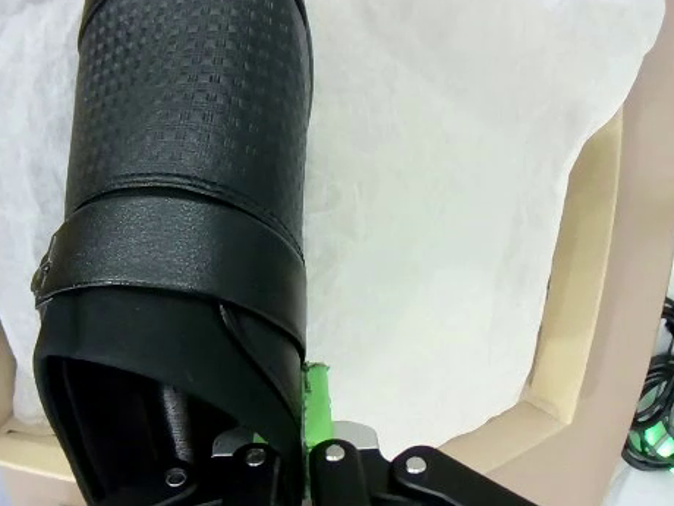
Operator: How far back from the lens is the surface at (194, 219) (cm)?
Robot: ~10.9 centimeters
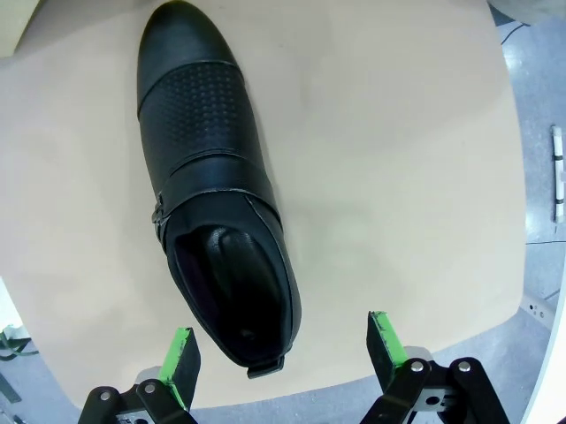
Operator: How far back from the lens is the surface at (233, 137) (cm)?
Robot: ~18.4 centimeters
